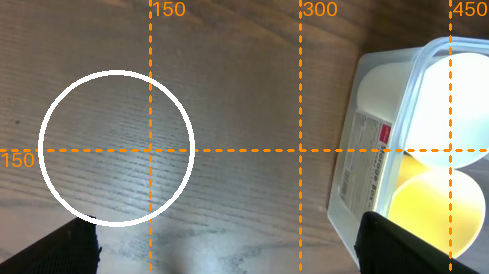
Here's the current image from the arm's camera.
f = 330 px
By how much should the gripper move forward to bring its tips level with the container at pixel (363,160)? 13.6cm
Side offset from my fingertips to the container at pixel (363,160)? 10.9cm to the right
